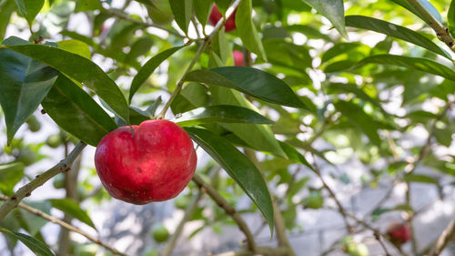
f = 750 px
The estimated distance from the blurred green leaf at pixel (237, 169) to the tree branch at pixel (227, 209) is 9.2 in.
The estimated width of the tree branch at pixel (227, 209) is 0.3 in.
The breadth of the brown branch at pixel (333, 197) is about 0.2 in.
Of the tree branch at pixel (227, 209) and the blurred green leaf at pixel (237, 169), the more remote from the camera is the tree branch.
